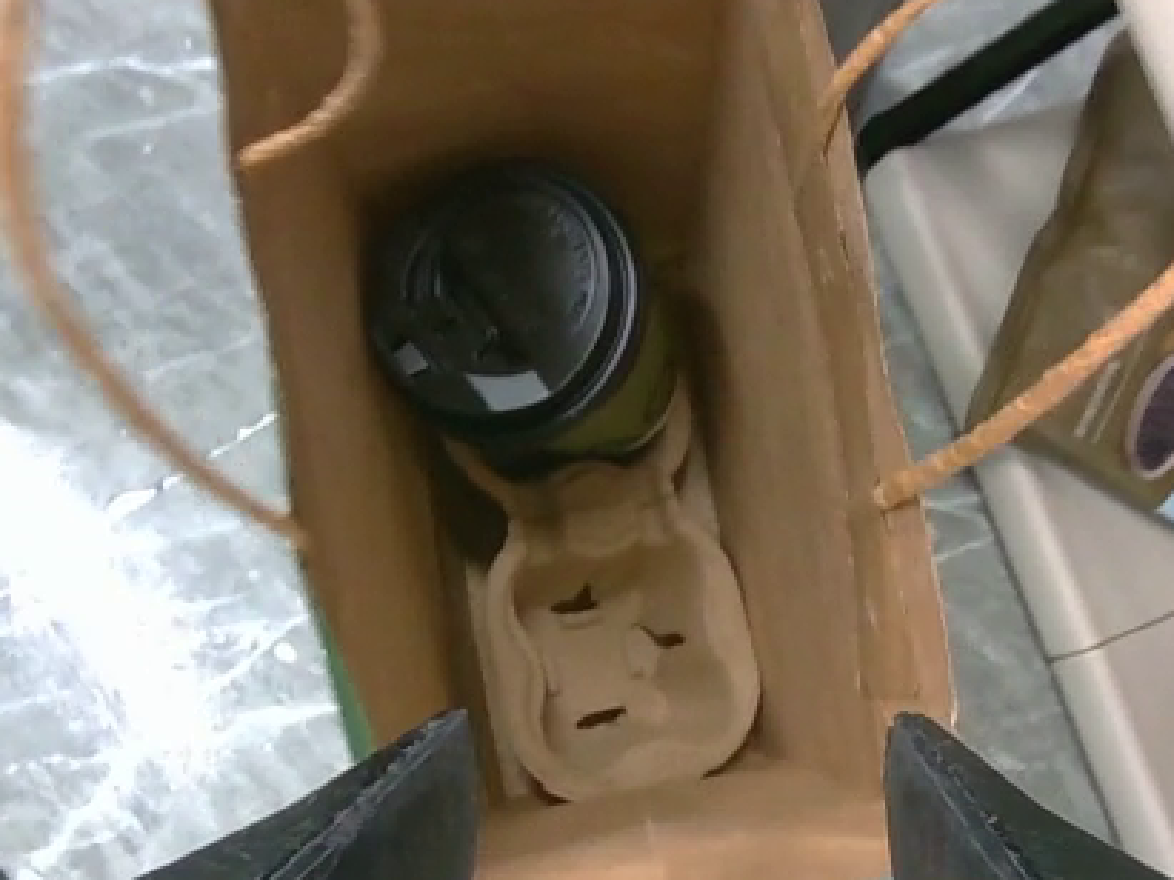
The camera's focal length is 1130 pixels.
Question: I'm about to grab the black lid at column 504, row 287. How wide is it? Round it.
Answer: 3 inches

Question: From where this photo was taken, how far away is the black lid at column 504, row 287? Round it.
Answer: 13 inches

